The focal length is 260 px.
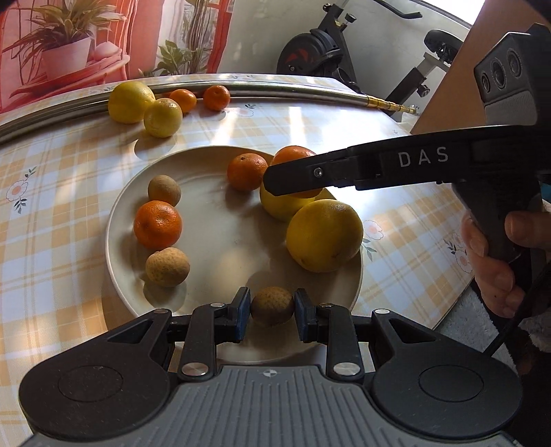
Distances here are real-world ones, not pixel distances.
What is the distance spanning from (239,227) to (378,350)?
0.157m

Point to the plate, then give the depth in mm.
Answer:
(220, 240), 201 mm

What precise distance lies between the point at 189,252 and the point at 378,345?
148 mm

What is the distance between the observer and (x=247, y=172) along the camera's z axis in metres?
0.220

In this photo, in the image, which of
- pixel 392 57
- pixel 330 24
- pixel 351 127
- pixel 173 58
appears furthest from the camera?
pixel 392 57

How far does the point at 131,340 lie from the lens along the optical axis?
7.2cm

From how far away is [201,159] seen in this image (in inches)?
9.07

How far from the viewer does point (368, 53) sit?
42.78 inches

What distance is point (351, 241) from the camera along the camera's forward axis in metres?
0.170

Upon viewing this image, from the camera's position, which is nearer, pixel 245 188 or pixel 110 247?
pixel 110 247

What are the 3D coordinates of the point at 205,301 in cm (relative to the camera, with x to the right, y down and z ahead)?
(-4.4, 4.7, 16.8)

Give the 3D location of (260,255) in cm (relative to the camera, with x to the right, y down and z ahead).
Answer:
(-0.8, 1.8, 20.3)

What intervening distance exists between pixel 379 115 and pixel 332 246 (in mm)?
499

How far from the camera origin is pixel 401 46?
0.943 metres

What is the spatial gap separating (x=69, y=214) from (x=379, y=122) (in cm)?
56.4

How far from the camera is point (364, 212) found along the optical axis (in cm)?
27.8

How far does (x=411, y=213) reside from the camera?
307mm

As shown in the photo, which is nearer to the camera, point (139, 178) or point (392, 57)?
point (139, 178)
